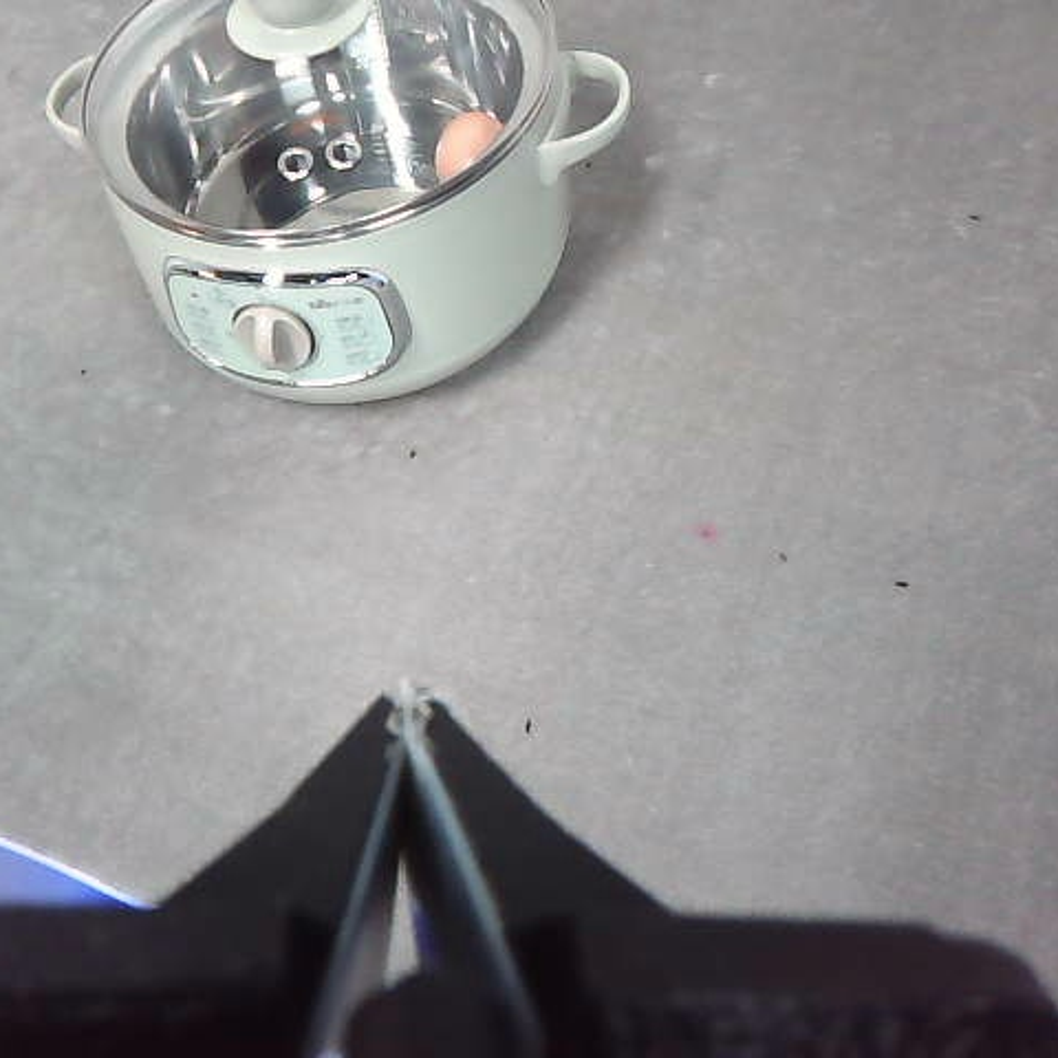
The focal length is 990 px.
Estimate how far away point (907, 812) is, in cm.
41.1
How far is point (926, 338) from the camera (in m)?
0.523
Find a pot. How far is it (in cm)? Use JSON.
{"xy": [338, 175], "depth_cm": 59.2}
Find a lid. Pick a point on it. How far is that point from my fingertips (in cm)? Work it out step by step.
Where the fingertips would meet: at (415, 717), depth ≈ 13.4 cm
Lid: at (270, 122), depth ≈ 57.0 cm
Forward = object depth - fingertip depth = 57.0 - 13.4 = 43.6 cm
Right of the fingertips ≈ -8.4 cm
Down from the fingertips ≈ -25.7 cm
Total distance = √(forward² + right² + down²) = √(43.6² + (-8.4)² + (-25.7)²) = 51.3 cm
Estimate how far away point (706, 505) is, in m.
0.494
